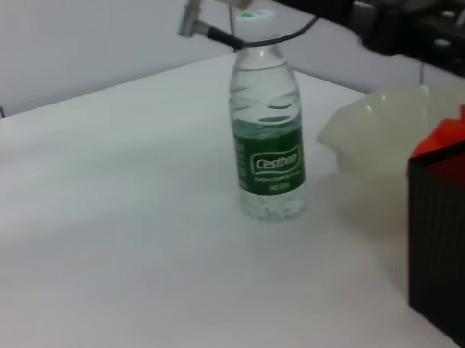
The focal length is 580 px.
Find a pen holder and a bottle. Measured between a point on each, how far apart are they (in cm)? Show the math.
Pen holder: pixel (445, 235), depth ≈ 34.0 cm
Bottle: pixel (268, 140), depth ≈ 47.4 cm
Difference across the image ≈ 9.9 cm
Depth difference = 47.4 - 34.0 = 13.4 cm
Straight-line distance = √(difference across the image² + depth difference²) = √(9.9² + 13.4²) = 16.7 cm
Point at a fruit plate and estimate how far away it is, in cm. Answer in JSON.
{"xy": [368, 135], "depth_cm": 56.5}
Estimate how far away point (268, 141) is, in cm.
47.4
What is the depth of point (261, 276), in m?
0.447
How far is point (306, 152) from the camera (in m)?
0.624
